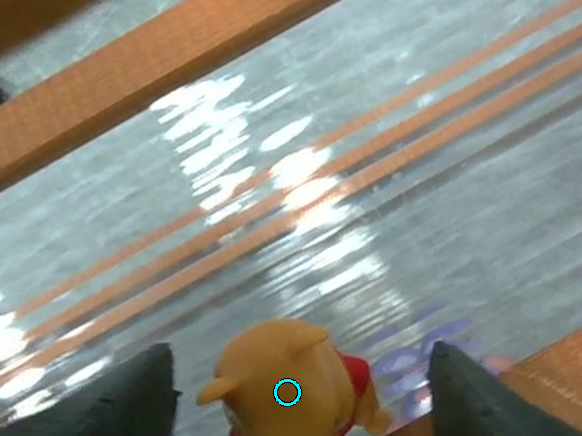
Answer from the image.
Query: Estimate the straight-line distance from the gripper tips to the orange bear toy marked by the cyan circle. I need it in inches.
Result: 1.0
